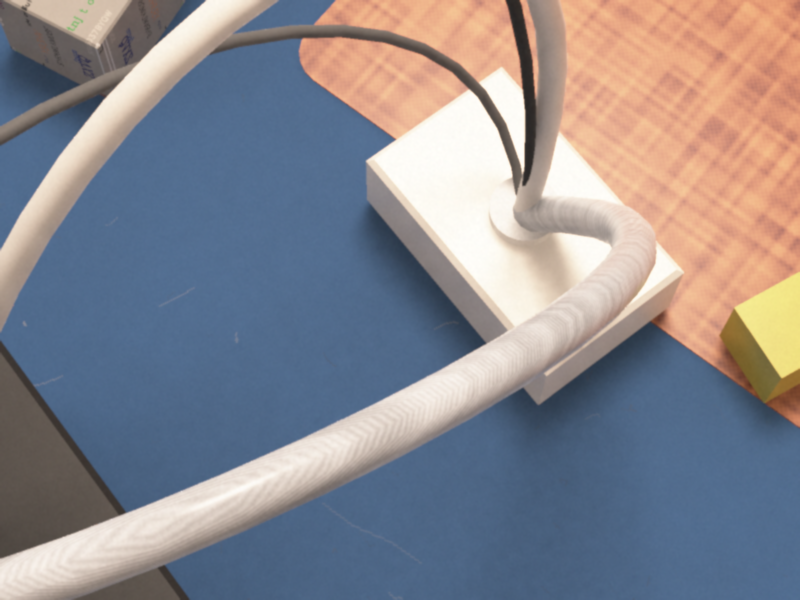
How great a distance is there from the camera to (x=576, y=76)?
609 mm

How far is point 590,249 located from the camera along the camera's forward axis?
1.800ft

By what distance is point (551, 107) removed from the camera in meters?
0.465

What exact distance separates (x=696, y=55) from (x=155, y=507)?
0.349m

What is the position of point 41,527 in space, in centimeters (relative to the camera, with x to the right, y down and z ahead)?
(-9.3, 5.9, 44.7)

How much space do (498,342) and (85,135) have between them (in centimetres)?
9.6

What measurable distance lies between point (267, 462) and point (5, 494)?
5.69 inches

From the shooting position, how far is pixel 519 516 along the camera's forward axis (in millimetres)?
555

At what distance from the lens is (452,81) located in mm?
608

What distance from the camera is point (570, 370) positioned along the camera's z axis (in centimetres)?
55.4

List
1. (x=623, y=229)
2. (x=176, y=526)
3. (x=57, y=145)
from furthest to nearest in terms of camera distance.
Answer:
(x=57, y=145) > (x=623, y=229) > (x=176, y=526)

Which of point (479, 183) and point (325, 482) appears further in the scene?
point (479, 183)

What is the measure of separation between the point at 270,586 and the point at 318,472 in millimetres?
225

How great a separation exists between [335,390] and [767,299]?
143 mm

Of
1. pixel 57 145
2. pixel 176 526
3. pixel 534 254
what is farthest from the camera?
pixel 57 145

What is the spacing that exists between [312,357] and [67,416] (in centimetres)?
8.3

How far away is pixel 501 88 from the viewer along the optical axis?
22.37 inches

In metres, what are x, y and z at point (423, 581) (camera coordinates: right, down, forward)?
(0.007, 0.089, 0.547)

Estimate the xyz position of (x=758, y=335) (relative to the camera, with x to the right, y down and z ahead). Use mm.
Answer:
(114, 11, 547)

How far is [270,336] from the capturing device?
576 mm

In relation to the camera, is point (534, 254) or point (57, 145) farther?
point (57, 145)

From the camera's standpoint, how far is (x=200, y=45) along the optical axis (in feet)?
1.064

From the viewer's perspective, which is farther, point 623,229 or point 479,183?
point 479,183
